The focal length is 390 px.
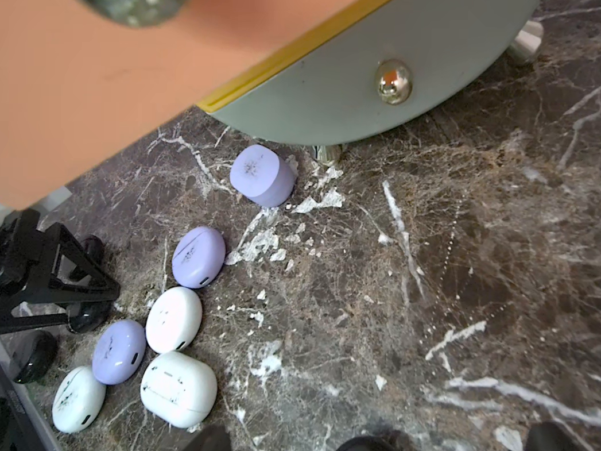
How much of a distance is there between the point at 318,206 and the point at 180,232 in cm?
16.3

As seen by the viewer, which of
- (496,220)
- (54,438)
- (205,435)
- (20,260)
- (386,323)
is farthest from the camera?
(54,438)

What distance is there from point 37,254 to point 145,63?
0.31m

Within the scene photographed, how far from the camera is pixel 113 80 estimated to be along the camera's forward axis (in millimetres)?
97

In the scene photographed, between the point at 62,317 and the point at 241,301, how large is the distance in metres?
0.22

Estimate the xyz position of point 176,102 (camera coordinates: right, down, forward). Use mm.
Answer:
(-28, -27, 100)

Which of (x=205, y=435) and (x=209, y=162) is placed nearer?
(x=205, y=435)

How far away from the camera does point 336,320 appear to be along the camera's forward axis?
0.25 metres

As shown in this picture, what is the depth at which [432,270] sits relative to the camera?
0.22m

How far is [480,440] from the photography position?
0.17 meters

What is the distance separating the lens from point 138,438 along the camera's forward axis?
323mm

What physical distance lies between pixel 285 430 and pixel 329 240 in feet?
0.39

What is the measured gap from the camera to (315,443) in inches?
8.96

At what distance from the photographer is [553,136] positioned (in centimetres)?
20.4

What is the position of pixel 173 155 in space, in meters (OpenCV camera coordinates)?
(-0.138, -0.073, 0.474)

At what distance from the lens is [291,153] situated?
1.135ft

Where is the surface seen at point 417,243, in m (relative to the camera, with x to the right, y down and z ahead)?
(0.075, 0.011, 0.235)

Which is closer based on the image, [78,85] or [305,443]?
[78,85]

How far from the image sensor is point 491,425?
172 mm

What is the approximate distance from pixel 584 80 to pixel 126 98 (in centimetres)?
24.1

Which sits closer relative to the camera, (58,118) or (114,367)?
(58,118)

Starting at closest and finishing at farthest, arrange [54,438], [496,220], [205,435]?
1. [205,435]
2. [496,220]
3. [54,438]
